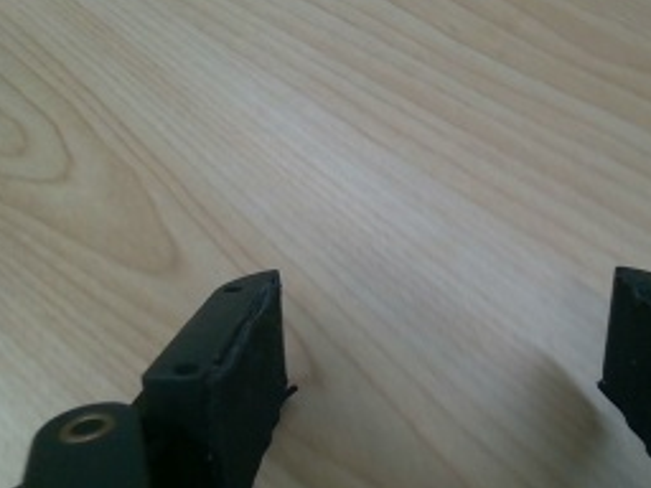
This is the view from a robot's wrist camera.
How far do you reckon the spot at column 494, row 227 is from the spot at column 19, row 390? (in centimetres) About 10.3 centimetres.
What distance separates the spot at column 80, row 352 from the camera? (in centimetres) Roughly 11.5 centimetres.
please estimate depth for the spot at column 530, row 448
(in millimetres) Maybe 100 millimetres.
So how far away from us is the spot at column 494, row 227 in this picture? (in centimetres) Roughly 12.5 centimetres.
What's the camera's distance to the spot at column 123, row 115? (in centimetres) 14.6 centimetres.
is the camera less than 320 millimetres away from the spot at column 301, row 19 yes
